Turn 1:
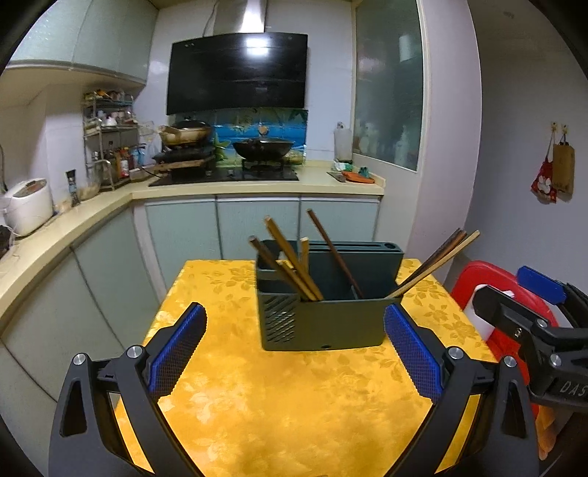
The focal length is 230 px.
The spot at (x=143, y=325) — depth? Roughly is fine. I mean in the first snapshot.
94 cm
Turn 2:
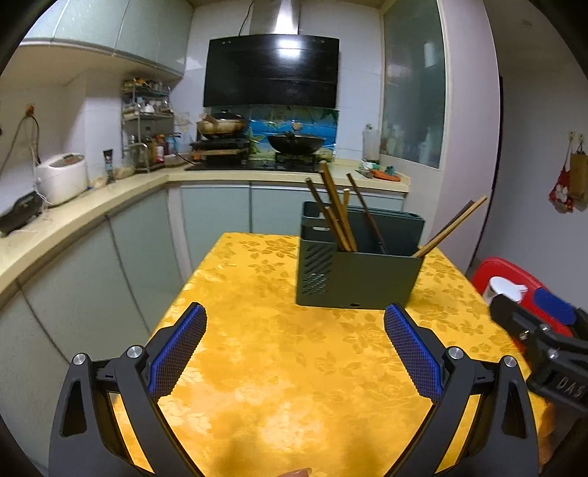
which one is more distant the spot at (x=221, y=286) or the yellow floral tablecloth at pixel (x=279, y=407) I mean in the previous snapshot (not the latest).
the spot at (x=221, y=286)
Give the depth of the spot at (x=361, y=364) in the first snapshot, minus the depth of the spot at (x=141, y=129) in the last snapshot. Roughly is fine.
-68 cm
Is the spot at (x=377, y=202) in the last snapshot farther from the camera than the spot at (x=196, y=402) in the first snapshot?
yes
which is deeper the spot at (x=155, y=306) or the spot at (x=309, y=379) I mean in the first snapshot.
the spot at (x=155, y=306)
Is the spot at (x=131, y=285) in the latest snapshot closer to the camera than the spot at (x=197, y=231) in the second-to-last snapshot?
yes
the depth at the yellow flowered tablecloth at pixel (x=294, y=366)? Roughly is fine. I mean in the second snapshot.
27 cm
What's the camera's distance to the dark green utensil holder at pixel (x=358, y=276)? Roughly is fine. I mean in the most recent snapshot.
35 cm
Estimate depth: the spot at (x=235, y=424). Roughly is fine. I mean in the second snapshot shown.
19 cm
